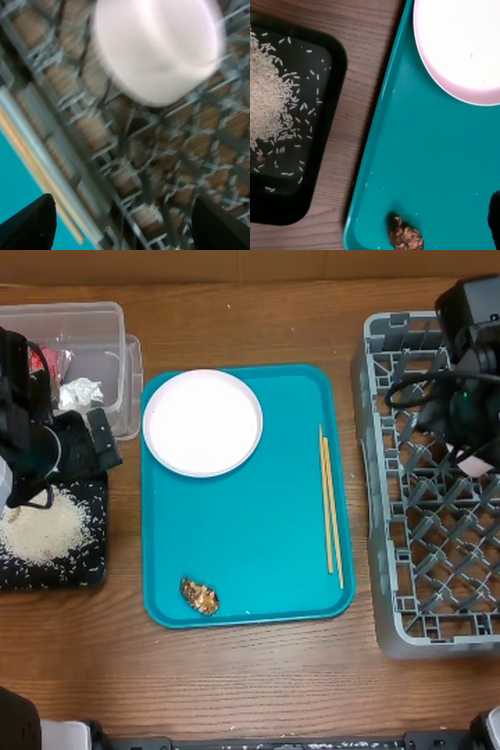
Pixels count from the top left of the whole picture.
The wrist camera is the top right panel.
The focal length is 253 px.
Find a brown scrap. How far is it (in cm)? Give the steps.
Location: (405, 233)
Endpoints: (387, 230), (418, 230)
Apparent span = 418 - 387 = 31 px
Physical span: about 3.8 cm
Distance = focal length * physical span / apparent span = 253 * 3.8 / 31 = 31.0 cm
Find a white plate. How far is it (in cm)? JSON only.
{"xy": [491, 33], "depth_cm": 28.6}
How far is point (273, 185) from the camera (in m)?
0.271
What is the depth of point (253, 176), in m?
0.264
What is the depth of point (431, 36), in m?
0.269
